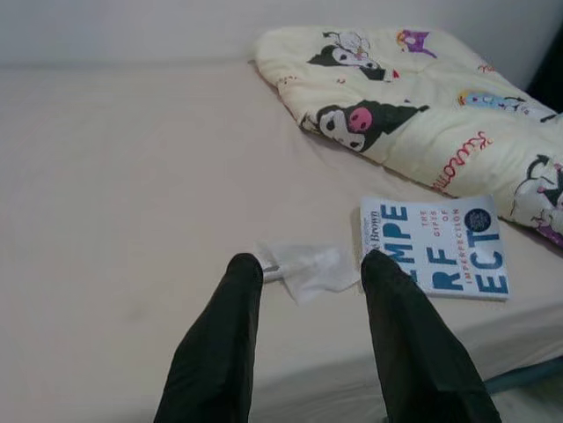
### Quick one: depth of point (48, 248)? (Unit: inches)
19.9 inches

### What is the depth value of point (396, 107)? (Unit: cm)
62.5 centimeters

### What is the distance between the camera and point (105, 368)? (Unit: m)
0.399 meters

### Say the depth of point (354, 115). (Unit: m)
0.631 meters

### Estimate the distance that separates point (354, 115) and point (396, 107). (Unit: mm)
74 millimeters

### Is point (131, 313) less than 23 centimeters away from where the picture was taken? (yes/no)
no

